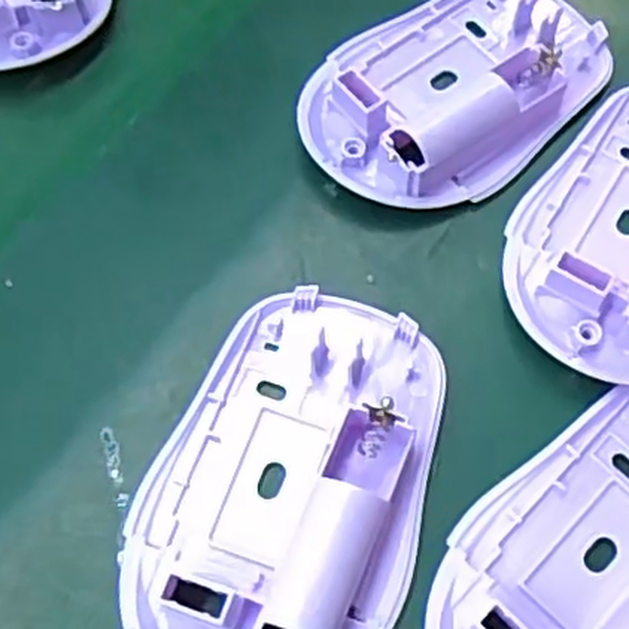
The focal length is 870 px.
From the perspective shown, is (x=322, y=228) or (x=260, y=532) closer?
(x=260, y=532)

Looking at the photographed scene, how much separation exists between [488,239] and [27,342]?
0.120m

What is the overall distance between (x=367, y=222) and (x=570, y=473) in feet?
0.279

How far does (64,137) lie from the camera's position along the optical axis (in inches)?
10.10

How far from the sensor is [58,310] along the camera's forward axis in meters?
0.226

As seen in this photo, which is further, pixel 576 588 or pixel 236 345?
pixel 236 345

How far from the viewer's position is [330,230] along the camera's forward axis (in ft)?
0.774

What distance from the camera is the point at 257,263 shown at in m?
0.231

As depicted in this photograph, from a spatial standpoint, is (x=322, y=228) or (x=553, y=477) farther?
(x=322, y=228)

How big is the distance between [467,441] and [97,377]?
9.2cm

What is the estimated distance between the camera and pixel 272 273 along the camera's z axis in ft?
0.753

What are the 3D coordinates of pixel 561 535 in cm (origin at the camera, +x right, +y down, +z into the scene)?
(5.6, 5.0, 19.5)

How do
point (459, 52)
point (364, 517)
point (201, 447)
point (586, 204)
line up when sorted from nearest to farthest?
point (364, 517) → point (201, 447) → point (586, 204) → point (459, 52)

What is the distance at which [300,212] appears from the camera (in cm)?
23.8

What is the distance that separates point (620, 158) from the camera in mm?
238

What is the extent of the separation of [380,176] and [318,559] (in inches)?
4.13

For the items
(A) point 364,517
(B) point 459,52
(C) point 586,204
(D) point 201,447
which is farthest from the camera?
(B) point 459,52

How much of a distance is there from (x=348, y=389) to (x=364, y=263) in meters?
0.037

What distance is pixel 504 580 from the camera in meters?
0.191

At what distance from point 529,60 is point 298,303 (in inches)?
3.77

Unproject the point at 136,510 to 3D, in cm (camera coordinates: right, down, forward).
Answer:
(-4.0, 4.4, 20.1)

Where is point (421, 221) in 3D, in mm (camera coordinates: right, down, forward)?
(29, -25, 234)

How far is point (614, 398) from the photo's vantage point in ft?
0.676
